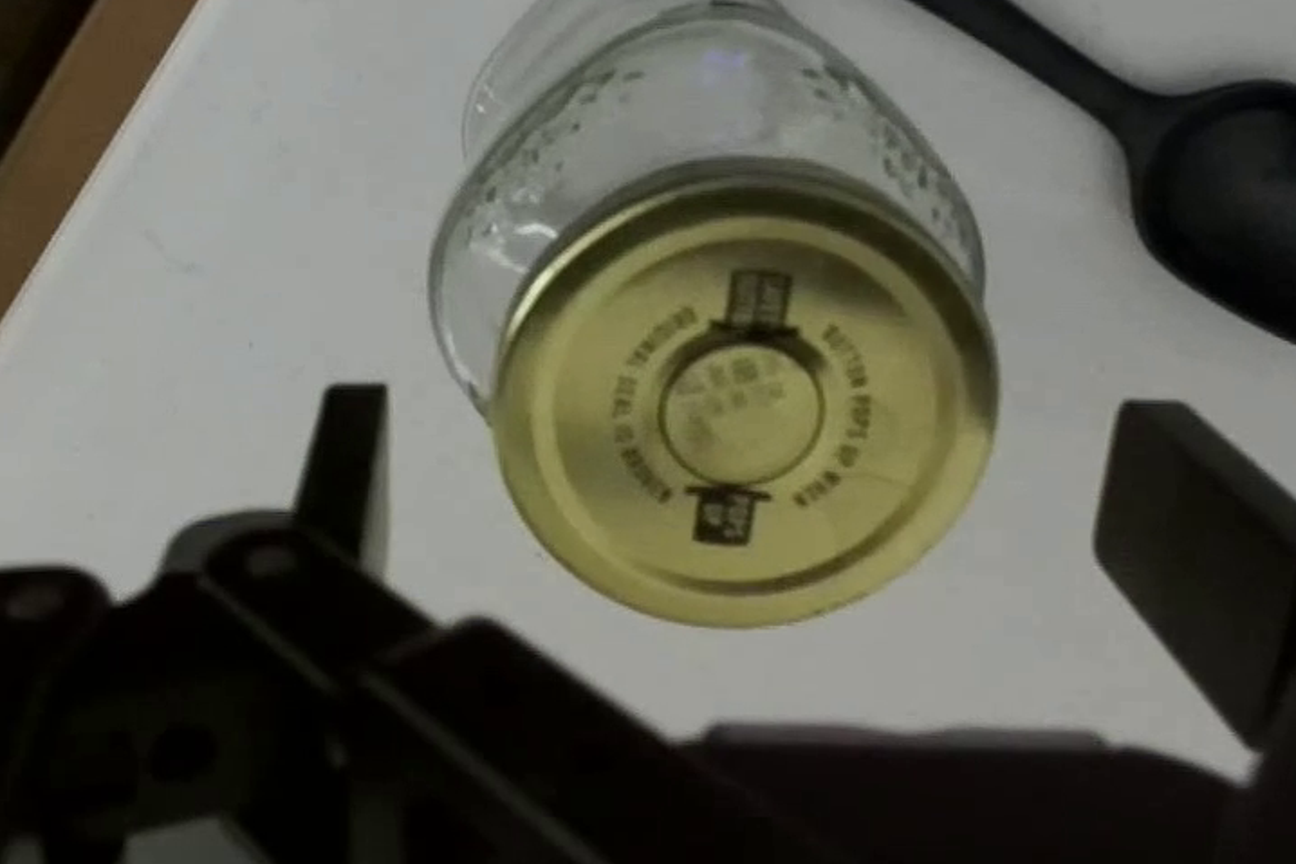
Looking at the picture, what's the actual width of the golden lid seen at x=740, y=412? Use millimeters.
About 63mm, judging by the image.

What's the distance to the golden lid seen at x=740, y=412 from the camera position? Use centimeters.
That's 16.8cm.

